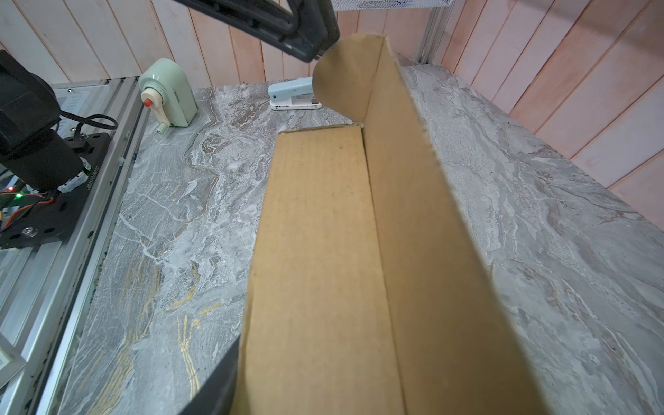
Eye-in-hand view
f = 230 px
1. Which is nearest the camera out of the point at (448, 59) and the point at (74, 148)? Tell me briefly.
The point at (74, 148).
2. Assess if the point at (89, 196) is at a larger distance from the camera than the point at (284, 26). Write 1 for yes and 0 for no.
1
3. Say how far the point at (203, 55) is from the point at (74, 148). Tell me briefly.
Straight line: 324 millimetres.
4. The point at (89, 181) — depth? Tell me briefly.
Its depth is about 324 millimetres.
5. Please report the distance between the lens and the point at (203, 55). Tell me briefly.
Looks like 543 millimetres.
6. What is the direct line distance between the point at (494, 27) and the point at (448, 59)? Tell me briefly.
Looks like 123 millimetres.
